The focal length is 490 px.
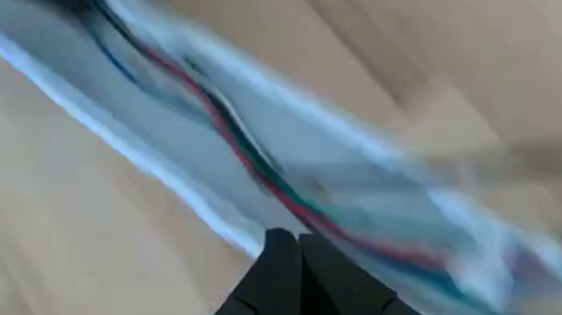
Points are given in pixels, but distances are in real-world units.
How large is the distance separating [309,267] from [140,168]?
0.15m

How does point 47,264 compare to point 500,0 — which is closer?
point 500,0

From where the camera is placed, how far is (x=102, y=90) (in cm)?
23.3

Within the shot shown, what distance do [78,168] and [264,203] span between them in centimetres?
9.8

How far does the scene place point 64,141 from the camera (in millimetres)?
238

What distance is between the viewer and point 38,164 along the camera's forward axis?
0.24m

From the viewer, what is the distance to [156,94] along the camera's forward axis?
0.22m

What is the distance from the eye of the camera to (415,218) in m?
0.18

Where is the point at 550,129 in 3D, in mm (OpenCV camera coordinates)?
(91, -9, 171)

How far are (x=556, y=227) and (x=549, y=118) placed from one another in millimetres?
37

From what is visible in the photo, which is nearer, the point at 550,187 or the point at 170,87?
the point at 550,187

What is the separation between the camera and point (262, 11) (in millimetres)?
211

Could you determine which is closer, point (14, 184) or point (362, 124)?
point (362, 124)

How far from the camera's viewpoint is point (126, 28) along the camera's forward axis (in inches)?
9.18

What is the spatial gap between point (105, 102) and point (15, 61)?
2.52 inches

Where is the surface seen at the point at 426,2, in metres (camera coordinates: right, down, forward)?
(0.054, -0.058, 0.189)

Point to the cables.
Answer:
[226,127]

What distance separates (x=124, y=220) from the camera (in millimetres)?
221
